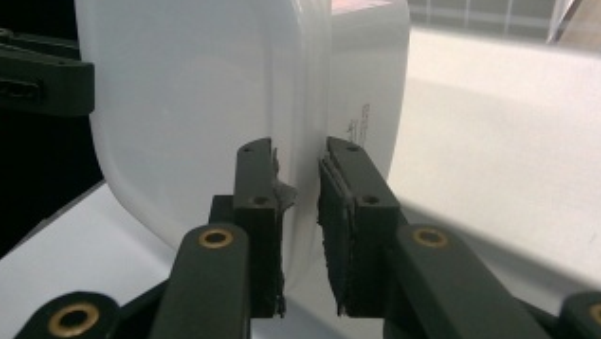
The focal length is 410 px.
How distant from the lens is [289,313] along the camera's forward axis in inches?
14.67

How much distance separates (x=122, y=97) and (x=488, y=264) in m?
0.166

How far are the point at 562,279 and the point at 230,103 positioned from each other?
0.429ft

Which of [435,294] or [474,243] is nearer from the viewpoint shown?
[435,294]

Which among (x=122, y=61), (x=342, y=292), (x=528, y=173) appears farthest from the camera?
(x=528, y=173)

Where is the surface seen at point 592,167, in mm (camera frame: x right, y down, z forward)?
(123, -1, 185)

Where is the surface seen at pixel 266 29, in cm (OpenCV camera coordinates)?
(-0.9, -3.6, 10.5)

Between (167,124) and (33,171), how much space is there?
0.987m

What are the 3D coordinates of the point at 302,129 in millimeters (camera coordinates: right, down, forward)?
(0, -10, 105)

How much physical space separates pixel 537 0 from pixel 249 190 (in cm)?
173.0

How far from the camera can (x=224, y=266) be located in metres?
0.062

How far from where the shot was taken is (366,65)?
14.2 centimetres

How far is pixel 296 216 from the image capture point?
116mm

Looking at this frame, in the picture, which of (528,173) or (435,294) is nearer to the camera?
(435,294)

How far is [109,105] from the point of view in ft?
0.595

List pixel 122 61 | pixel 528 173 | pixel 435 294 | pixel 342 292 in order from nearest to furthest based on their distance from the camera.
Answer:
pixel 435 294 → pixel 342 292 → pixel 122 61 → pixel 528 173

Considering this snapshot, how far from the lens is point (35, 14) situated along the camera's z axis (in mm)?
864

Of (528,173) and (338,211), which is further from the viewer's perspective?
(528,173)

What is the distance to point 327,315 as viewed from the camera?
35.2cm

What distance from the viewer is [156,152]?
0.173 meters

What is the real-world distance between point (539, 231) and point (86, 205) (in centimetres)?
51.5

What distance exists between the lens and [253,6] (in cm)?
10.5
